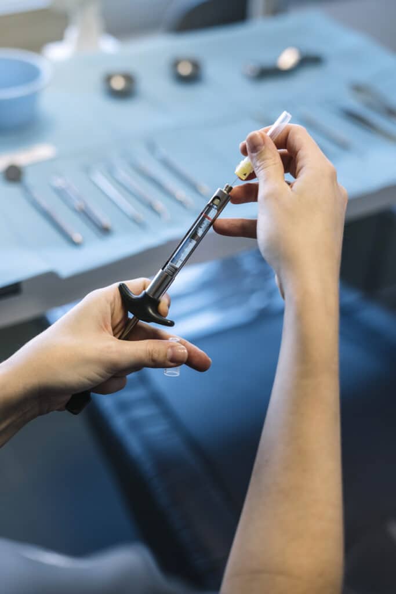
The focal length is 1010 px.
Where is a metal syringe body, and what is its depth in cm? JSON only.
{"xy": [189, 242], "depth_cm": 67.4}
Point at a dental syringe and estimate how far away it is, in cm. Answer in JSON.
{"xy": [175, 261], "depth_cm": 66.6}
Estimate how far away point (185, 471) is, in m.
0.87
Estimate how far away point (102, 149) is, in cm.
98.3
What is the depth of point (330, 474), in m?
0.60
